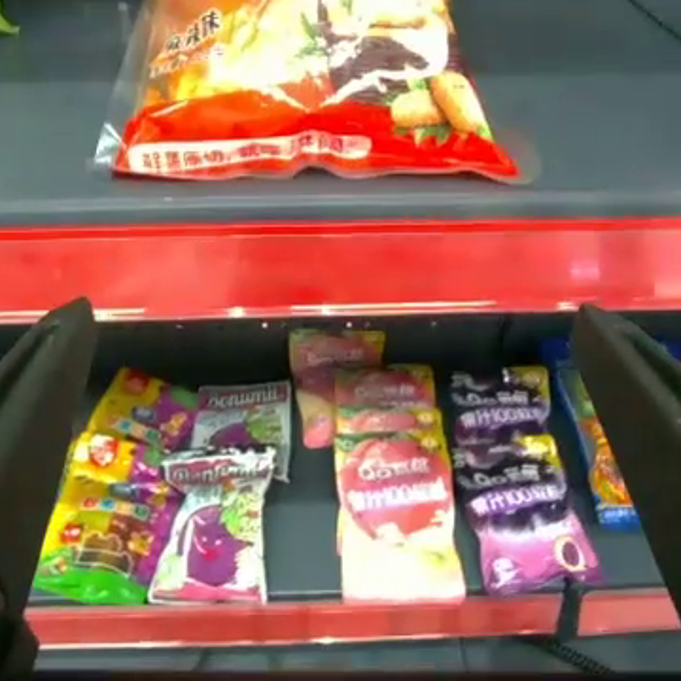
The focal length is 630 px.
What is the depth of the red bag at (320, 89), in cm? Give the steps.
Physical span ≈ 16.0 cm
Edges: (118, 88), (477, 90)
Apparent span = √((477 − 118)² + (90 − 88)²) = 359 px
Depth = focal length × physical span ÷ apparent span = 630 × 16.0 ÷ 359 = 28.1 cm
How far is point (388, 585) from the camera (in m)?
0.566
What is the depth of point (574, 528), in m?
0.593
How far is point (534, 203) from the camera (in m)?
0.258
